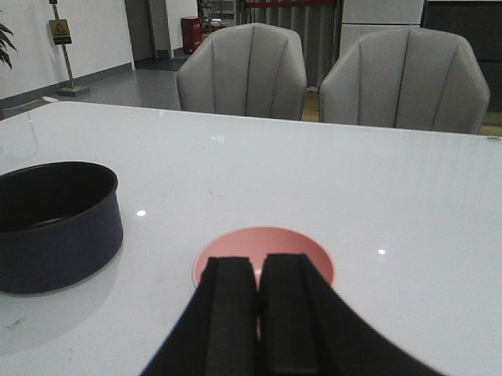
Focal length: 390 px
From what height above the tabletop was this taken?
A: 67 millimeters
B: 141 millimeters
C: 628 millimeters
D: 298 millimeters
D: 298 millimeters
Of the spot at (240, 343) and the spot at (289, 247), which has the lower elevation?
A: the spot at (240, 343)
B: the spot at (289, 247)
B: the spot at (289, 247)
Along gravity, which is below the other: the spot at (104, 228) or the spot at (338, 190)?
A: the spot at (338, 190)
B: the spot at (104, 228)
A: the spot at (338, 190)
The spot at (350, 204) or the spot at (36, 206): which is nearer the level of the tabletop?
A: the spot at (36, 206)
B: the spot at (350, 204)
B: the spot at (350, 204)
